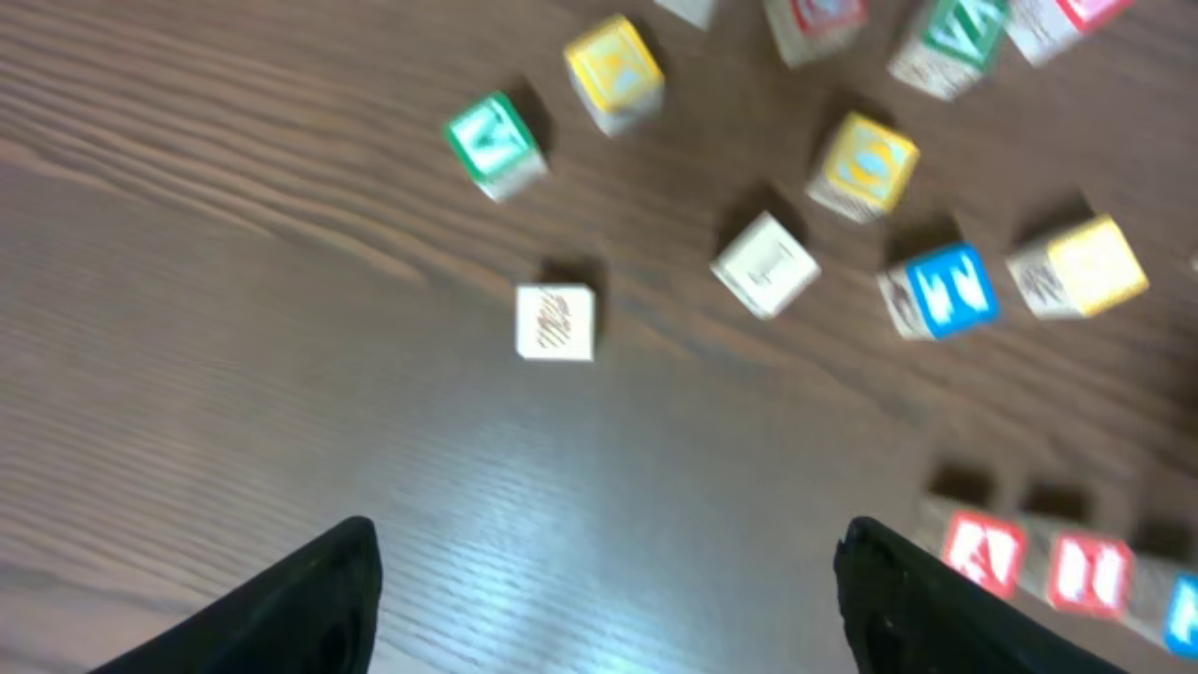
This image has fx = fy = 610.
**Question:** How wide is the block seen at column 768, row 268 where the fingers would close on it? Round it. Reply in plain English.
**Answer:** Approximately 3 cm.

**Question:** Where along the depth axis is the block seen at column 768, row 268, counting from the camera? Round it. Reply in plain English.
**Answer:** Roughly 25 cm.

